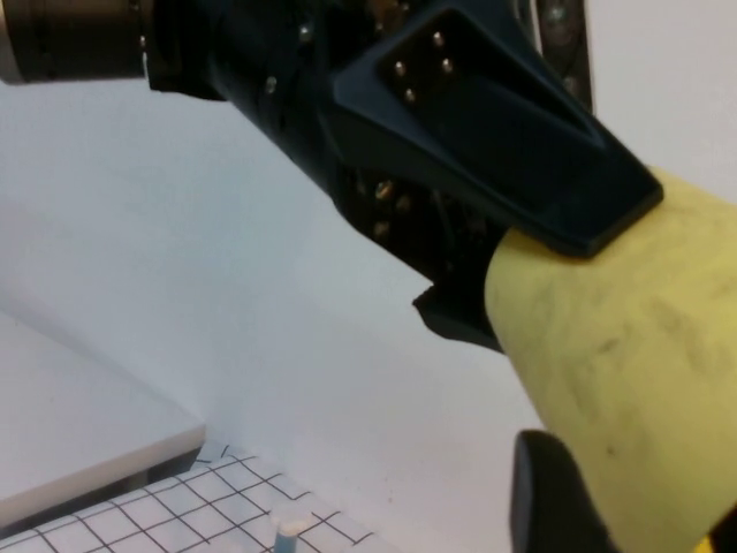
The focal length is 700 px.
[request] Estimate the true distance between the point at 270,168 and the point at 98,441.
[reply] It's about 36.2 cm.
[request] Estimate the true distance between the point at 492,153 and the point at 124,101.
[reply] It's about 81.2 cm.
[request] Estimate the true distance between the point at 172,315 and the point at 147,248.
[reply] It's about 9.2 cm.
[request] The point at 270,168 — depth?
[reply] It's 75.6 cm away.
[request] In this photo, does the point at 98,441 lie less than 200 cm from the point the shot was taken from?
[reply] Yes.
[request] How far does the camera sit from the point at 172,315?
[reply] Roughly 90.0 cm from the viewpoint.
